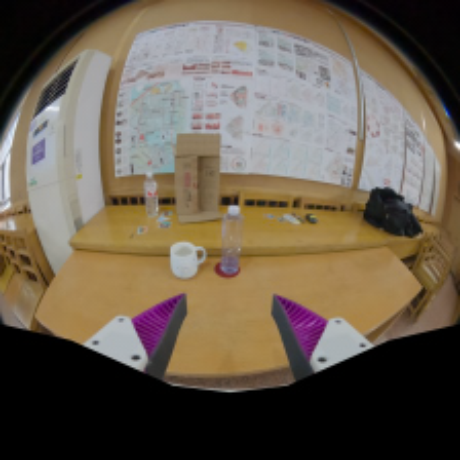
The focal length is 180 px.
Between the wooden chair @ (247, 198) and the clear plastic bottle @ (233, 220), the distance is 601 mm.
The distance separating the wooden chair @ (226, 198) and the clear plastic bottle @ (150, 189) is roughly 480 mm.
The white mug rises 99 mm from the table.
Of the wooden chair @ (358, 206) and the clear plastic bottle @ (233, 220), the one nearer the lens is the clear plastic bottle.
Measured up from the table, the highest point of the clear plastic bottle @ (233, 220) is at 216 mm.
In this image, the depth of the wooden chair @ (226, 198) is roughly 1110 mm.
